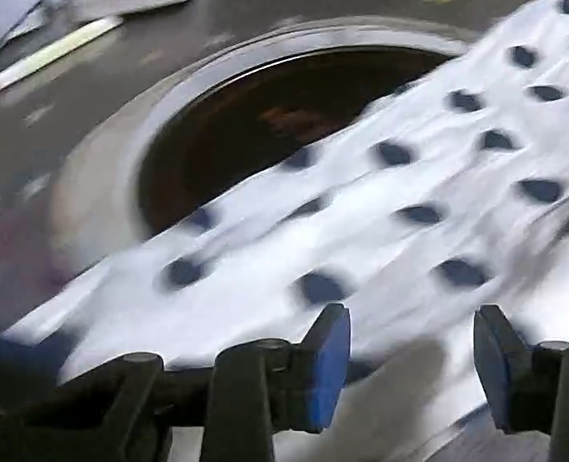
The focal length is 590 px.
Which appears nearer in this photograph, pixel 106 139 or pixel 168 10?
pixel 106 139

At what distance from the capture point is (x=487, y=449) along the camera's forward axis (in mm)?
176

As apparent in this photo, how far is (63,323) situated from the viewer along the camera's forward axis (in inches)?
8.48

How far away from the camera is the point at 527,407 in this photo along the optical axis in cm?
9.0

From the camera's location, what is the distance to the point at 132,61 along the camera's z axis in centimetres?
48.0

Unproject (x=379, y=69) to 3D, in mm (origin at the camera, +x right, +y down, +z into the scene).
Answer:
(63, -109, 390)

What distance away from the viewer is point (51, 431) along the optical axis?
70 mm

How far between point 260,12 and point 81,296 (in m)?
0.357

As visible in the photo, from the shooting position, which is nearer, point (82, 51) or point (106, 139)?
point (106, 139)

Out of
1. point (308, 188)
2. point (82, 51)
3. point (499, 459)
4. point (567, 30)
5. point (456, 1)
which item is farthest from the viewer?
point (82, 51)

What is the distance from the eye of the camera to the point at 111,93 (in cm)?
44.0

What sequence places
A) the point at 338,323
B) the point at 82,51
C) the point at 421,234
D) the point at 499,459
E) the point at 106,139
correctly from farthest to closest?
the point at 82,51 → the point at 106,139 → the point at 421,234 → the point at 499,459 → the point at 338,323

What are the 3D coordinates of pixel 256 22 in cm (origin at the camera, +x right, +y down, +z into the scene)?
(-2.9, -17.7, 48.9)

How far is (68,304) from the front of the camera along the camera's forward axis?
0.225 metres

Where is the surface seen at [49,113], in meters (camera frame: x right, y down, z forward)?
(-0.190, -0.087, 0.440)

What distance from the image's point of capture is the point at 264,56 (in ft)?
1.438

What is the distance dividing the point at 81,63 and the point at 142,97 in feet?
0.409

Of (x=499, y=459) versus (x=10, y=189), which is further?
(x=10, y=189)

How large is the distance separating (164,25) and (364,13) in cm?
19.3

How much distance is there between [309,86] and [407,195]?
0.491 ft

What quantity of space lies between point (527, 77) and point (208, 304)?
235 mm

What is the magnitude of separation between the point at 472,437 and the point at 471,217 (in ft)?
0.333

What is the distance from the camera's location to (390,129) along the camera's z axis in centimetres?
30.7
